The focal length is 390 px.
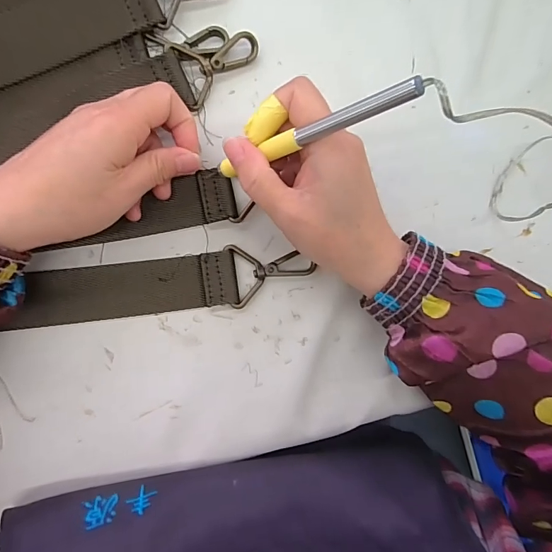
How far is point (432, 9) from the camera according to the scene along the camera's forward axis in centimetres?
30.2

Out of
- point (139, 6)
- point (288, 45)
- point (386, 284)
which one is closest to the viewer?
point (386, 284)

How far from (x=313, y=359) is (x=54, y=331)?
0.553 feet

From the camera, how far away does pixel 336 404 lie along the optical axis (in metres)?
0.272

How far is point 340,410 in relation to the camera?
10.69 inches

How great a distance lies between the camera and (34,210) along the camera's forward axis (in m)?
0.195

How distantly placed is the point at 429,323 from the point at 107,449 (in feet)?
0.700

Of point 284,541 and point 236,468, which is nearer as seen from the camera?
point 284,541

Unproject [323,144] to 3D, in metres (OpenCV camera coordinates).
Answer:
(0.025, -0.069, 0.206)

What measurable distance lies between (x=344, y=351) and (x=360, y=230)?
95 millimetres

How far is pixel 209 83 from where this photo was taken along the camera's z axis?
0.270m

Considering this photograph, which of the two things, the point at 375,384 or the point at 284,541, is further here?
the point at 375,384

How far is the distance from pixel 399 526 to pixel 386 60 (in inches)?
12.30

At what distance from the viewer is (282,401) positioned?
26.4 cm

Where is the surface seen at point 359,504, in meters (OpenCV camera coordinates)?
(0.050, 0.138, 0.238)

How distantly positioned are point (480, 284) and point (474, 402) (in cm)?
8.0

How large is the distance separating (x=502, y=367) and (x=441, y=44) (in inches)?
9.52

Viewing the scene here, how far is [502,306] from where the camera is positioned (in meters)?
0.220

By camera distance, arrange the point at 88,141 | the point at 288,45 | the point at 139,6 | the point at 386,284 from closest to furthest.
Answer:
1. the point at 88,141
2. the point at 386,284
3. the point at 139,6
4. the point at 288,45

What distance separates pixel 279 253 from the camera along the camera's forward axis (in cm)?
27.4

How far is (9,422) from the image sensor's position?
0.798ft

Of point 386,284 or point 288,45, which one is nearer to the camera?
point 386,284

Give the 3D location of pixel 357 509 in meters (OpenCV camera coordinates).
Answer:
(0.049, 0.139, 0.234)
